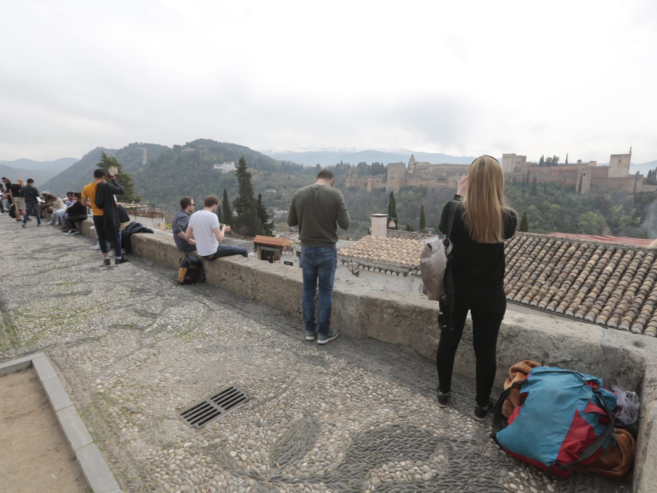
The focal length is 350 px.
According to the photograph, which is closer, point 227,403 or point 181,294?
point 227,403

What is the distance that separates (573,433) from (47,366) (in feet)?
11.6

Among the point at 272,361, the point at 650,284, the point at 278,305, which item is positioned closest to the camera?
the point at 272,361

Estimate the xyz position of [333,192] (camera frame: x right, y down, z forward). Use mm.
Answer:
(44, -486, 3115)

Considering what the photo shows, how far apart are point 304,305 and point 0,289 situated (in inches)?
176

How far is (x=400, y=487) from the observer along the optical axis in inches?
68.2

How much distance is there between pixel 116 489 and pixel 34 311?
3.26 metres

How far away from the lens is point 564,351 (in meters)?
2.21

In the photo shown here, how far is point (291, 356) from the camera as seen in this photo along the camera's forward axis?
297 centimetres

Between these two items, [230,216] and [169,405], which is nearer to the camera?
[169,405]

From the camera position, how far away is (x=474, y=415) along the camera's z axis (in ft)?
7.26

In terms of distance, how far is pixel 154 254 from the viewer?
623cm

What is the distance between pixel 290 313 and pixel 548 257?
11197mm

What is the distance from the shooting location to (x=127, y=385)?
2.56 m

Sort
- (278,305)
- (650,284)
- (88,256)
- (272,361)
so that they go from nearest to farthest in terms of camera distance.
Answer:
(272,361)
(278,305)
(88,256)
(650,284)

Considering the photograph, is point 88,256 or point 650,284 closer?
point 88,256

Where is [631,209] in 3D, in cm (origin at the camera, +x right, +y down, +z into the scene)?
(5454, -666, 6214)

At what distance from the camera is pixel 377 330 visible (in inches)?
124

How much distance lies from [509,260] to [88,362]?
12487 mm

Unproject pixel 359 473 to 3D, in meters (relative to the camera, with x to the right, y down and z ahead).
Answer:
(0.16, 1.18, 1.80)

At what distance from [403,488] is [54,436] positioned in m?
2.03

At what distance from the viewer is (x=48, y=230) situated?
10364mm

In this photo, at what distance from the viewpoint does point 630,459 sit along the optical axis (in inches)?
65.0
